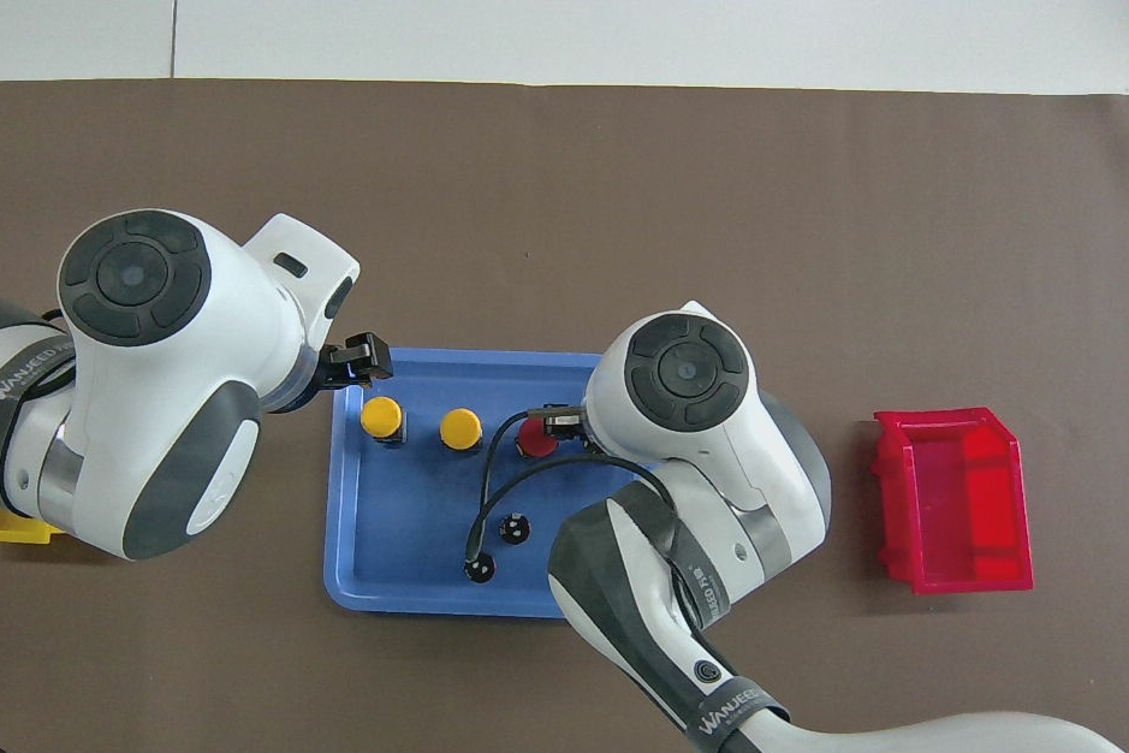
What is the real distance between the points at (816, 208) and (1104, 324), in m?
0.33
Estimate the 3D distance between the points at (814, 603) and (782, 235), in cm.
38.8
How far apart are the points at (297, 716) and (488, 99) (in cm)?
67.6
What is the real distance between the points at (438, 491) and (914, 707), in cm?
52.4
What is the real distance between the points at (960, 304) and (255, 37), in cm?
81.8
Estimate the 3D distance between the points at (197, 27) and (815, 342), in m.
0.76
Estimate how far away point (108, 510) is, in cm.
40.4
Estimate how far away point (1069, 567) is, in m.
0.84
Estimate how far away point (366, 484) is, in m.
0.85
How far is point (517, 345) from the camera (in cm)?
87.4
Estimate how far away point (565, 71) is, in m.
0.91
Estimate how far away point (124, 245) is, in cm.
38.3
